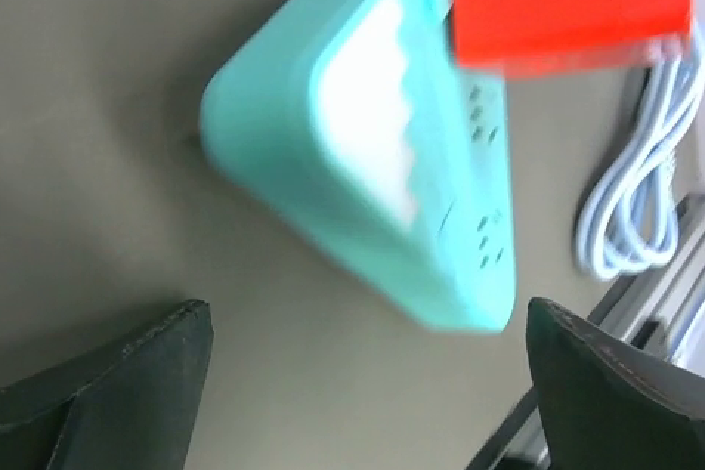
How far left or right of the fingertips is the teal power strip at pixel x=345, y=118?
left by 0.4 centimetres

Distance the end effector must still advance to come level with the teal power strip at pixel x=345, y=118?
1.7 centimetres

